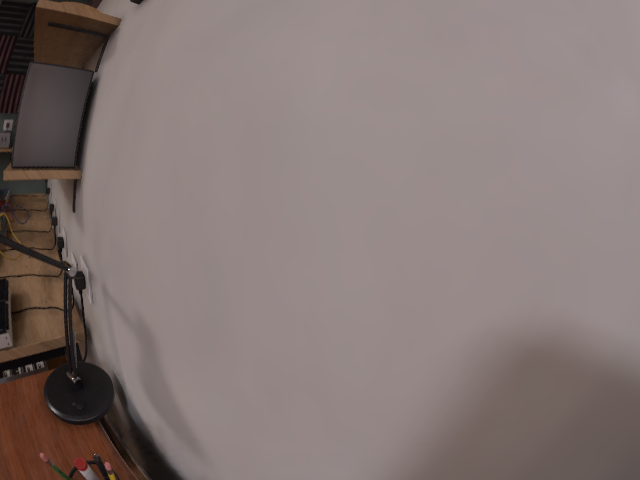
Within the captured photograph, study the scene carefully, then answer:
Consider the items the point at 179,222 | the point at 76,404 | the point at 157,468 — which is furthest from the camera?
the point at 157,468

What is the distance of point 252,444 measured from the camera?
0.622ft

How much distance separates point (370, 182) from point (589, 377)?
0.147 m

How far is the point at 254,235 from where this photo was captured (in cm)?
15.8

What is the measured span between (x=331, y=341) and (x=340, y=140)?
4.07 inches

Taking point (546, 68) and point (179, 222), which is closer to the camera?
point (546, 68)

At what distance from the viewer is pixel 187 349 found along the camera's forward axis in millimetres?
217

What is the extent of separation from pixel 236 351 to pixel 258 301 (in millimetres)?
52

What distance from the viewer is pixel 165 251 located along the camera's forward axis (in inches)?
8.55

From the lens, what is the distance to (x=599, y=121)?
62 mm

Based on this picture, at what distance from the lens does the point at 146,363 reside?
0.289 meters

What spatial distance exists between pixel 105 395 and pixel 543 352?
25.28 inches

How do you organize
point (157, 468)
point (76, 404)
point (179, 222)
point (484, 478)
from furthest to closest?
point (157, 468) > point (76, 404) > point (179, 222) > point (484, 478)

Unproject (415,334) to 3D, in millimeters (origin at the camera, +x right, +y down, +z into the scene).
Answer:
(44, 44, 115)

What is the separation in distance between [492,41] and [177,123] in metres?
0.232

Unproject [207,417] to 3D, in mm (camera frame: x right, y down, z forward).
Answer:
(-117, 184, 222)

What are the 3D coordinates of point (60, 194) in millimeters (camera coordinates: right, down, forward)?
(-1031, -181, 710)

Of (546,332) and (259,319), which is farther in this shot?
(259,319)

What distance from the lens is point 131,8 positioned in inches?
12.23

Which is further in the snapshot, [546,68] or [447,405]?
[447,405]

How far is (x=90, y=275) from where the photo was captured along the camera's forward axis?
41.7cm

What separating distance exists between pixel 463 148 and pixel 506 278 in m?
0.057

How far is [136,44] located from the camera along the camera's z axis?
0.869 ft
